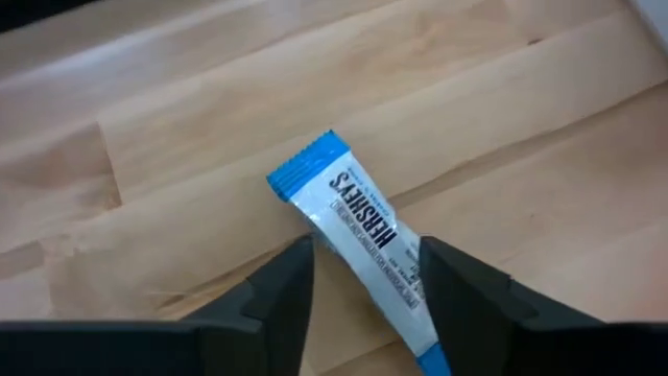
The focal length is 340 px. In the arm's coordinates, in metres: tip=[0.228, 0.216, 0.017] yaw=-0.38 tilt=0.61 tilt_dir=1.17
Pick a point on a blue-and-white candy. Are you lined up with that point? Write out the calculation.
Blue-and-white candy: pixel (361, 226)
Spot straight below the gripper: (366, 252)
Error right in the image ≈ -0.001 m
Error up in the image ≈ 0.009 m
Image right, in the arm's axes = (cos(yaw), sin(yaw)) = (cos(-0.38), sin(-0.38)) = (0.929, -0.371)
Image up, in the arm's axes = (-sin(yaw), cos(yaw)) = (0.371, 0.929)
Move = error right * image right + error up * image up = -0.001 * (0.929, -0.371) + 0.009 * (0.371, 0.929) = (0.002, 0.009) m
Target = tip + move = (0.228, 0.216) + (0.002, 0.009) = (0.230, 0.225) m
Length of the move = sqrt(0.002^2 + 0.009^2) = 0.009 m
Lined up (within 0.02 m)? 0.009 < 0.02, so yes
